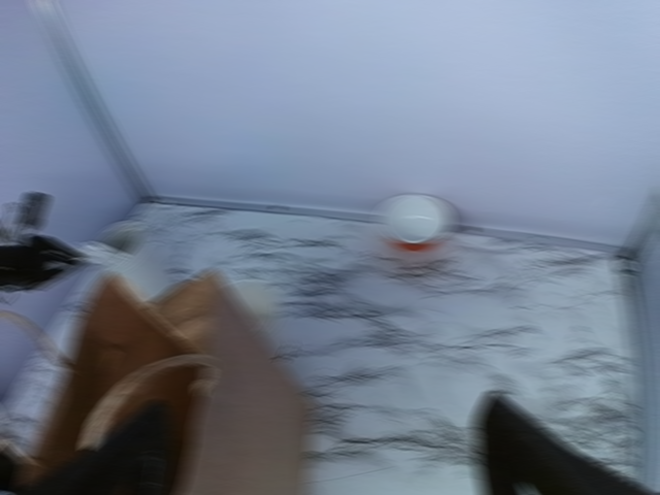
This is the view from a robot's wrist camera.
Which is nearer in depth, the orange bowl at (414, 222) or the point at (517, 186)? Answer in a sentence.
Comparing the orange bowl at (414, 222) with the point at (517, 186), the nearer to the camera is the point at (517, 186).

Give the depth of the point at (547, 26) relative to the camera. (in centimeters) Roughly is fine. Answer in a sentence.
The point at (547, 26) sits 34cm from the camera.

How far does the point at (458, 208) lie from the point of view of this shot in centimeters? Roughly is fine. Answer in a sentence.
As far as I can tell, the point at (458, 208) is 62cm from the camera.

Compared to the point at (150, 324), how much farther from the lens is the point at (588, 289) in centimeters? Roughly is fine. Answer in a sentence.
The distance from the camera to the point at (588, 289) minus the distance to the point at (150, 324) comes out to 21cm.

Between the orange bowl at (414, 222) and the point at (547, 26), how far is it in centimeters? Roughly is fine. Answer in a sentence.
Taking depth into account, the point at (547, 26) and the orange bowl at (414, 222) are 39cm apart.

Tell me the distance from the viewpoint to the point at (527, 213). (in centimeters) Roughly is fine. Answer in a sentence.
Looking through the camera, the point at (527, 213) is about 56cm away.

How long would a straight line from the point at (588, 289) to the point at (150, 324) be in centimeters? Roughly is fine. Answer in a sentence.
As the crow flies, the point at (588, 289) to the point at (150, 324) is 62cm.

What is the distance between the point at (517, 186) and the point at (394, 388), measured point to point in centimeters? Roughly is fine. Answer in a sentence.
The segment joining the point at (517, 186) and the point at (394, 388) has a length of 38cm.

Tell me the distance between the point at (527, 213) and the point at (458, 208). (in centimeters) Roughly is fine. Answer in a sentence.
The point at (527, 213) and the point at (458, 208) are 13cm apart.

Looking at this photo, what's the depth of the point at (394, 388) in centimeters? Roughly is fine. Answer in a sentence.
From the viewpoint of this photo, the point at (394, 388) is 45cm away.

